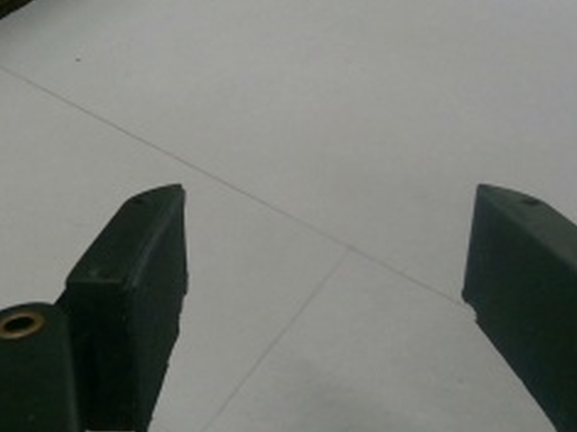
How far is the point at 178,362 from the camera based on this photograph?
170 mm

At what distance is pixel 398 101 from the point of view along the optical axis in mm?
232

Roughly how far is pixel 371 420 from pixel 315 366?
0.074 ft

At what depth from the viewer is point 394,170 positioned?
208 millimetres

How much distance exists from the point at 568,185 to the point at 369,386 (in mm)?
103

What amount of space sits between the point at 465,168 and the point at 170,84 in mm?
147

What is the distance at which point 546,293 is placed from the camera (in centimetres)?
8.0

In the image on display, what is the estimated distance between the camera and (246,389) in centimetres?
16.2

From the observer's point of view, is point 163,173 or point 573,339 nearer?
point 573,339

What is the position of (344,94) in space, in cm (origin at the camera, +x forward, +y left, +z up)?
(24.0, -2.5, 5.5)

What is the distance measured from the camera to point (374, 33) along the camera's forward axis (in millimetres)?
267

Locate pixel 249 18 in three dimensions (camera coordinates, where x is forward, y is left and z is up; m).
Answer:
(0.292, 0.022, 0.110)

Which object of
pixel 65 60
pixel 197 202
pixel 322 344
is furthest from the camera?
pixel 65 60

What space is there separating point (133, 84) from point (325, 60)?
0.320 ft

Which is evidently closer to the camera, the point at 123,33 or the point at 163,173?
the point at 163,173

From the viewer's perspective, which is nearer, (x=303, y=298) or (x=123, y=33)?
(x=303, y=298)

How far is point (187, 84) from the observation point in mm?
262

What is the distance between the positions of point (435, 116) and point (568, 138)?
0.166 feet

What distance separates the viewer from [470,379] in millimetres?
155

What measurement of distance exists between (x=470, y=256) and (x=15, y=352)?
82 millimetres

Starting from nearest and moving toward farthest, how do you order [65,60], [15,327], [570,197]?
[15,327]
[570,197]
[65,60]

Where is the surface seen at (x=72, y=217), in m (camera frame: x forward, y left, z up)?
(0.217, 0.088, 0.000)

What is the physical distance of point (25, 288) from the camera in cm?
19.7
